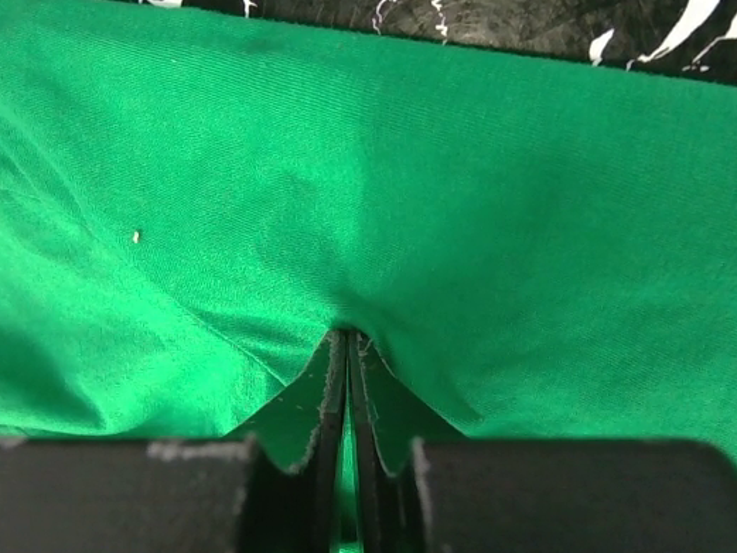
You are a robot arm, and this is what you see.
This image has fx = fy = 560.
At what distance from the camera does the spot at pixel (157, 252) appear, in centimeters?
Roughly 15.9 centimeters.
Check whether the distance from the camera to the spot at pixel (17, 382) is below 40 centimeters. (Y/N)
Y.
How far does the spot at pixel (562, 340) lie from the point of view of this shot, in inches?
Roughly 4.7 inches.
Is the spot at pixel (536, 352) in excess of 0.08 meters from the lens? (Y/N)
Y.
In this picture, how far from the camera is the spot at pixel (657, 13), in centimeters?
Roughly 9.3 centimeters.
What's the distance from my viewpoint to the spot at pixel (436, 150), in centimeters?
Roughly 11.6 centimeters.
